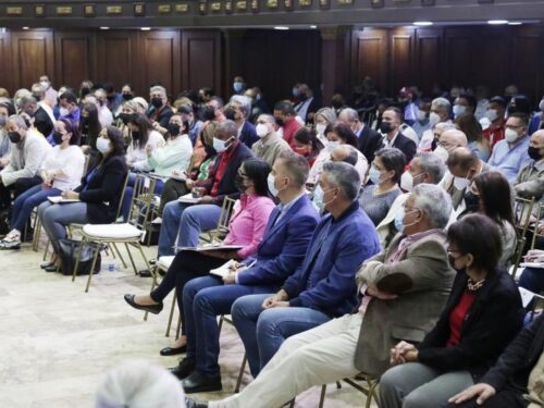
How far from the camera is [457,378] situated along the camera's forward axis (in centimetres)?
403

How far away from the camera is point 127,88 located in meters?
16.3

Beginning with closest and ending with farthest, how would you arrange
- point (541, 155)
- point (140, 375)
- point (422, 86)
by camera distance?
1. point (140, 375)
2. point (541, 155)
3. point (422, 86)

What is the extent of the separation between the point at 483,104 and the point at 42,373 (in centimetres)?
1035

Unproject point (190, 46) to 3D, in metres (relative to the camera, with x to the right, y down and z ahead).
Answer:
(-1.68, -3.28, 19.39)

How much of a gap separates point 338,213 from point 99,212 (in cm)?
371

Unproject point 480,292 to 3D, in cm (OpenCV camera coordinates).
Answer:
(88, 37, 403)

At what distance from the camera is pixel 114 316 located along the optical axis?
23.1 feet

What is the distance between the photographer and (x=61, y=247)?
8142 mm

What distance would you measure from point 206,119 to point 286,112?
945 mm

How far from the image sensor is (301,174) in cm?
551

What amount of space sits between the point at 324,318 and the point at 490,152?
530cm

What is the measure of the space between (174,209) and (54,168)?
5.38 feet

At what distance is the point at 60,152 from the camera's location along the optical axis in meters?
9.01

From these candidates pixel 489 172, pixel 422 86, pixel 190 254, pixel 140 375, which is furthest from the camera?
pixel 422 86

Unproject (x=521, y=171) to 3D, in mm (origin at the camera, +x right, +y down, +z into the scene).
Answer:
(2081, -273, 7952)

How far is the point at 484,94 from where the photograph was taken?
15424mm

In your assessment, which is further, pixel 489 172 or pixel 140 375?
pixel 489 172

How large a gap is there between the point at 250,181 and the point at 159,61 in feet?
46.4

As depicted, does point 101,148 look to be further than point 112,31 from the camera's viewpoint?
No

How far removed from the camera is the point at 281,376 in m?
4.52

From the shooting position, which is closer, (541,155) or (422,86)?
(541,155)

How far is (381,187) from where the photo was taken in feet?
20.8
